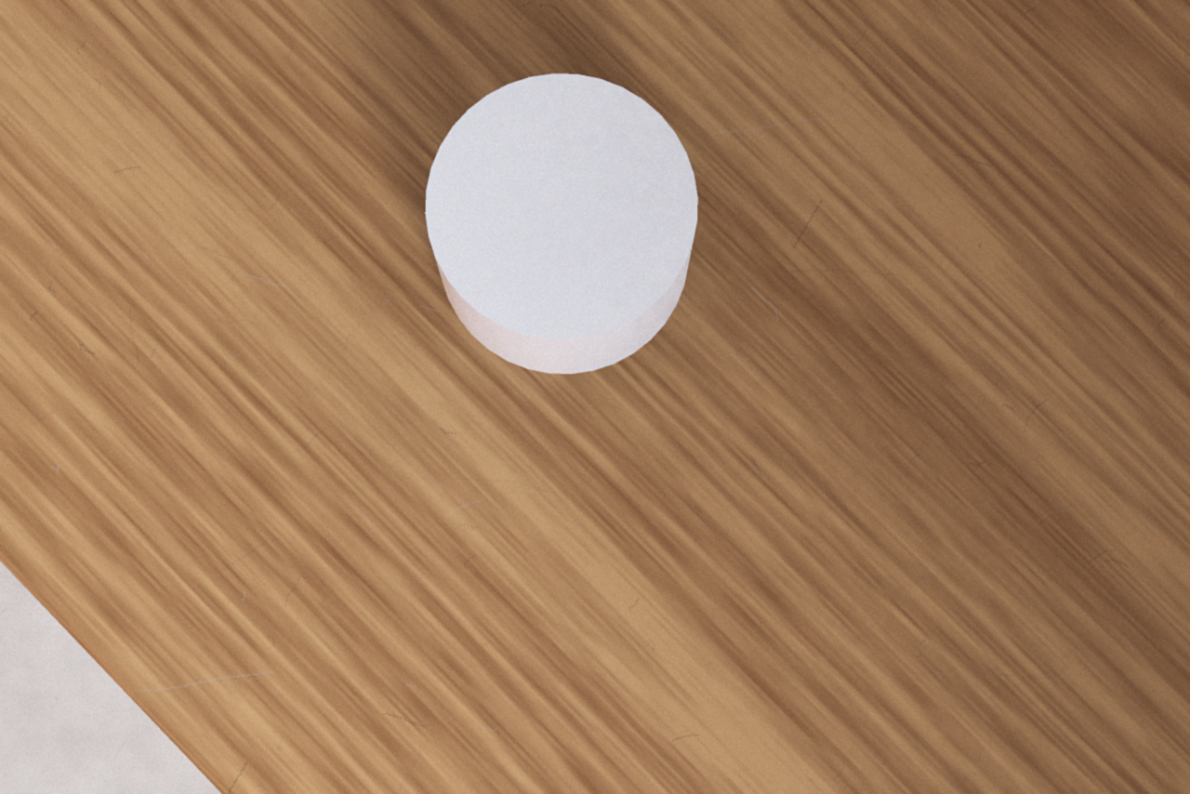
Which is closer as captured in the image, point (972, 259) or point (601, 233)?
point (601, 233)

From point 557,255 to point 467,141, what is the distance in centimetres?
2.9

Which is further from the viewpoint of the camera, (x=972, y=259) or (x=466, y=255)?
(x=972, y=259)

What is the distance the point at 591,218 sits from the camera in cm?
47.3

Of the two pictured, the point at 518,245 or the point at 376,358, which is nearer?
the point at 518,245

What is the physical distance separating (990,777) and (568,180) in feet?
0.503

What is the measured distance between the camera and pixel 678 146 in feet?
1.561

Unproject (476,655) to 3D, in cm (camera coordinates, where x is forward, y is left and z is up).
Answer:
(50.2, 2.5, -5.5)

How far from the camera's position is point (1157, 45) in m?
0.523

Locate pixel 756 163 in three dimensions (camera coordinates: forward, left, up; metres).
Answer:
(0.519, -0.035, 0.051)

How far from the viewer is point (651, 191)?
0.474m

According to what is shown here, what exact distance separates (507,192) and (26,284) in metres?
0.114

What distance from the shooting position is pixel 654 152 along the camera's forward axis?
47.5 cm

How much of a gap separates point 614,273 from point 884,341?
0.072m

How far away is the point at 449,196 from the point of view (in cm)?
47.4

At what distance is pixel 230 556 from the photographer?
19.89 inches

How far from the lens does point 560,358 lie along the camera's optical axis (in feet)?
1.615

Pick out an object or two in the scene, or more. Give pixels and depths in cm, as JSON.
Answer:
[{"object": "cylinder", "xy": [561, 221], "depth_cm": 47.3}]
